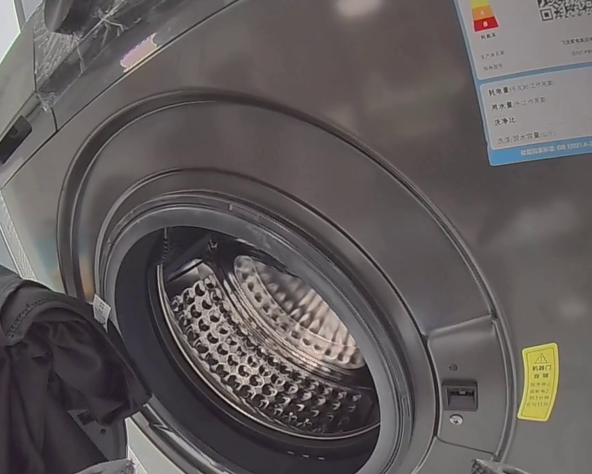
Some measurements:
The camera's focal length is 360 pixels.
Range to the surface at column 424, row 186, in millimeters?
About 169 mm.
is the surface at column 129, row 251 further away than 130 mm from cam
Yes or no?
Yes
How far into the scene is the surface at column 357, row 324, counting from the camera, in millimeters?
I'd estimate 214 mm.
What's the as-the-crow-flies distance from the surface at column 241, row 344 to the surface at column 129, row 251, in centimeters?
approx 27.2 cm
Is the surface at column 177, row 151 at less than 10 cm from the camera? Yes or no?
No
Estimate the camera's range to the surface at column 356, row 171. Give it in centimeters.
Depth: 18.5 cm.
